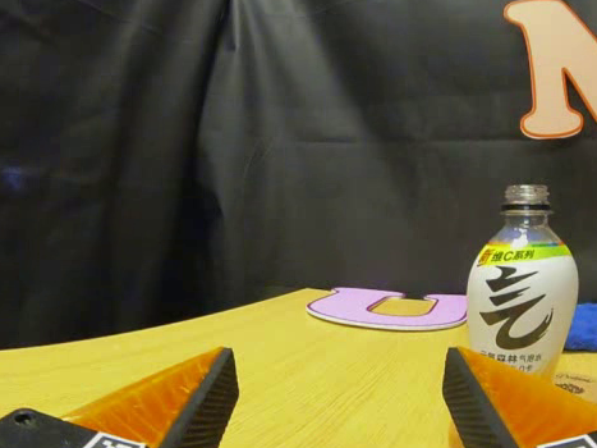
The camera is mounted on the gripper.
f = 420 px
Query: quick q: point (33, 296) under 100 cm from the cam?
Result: yes
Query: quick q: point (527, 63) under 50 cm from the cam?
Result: no
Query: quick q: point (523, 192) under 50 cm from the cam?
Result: yes
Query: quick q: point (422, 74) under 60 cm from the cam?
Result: no
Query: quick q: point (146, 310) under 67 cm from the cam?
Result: no
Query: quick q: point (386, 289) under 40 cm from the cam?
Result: no
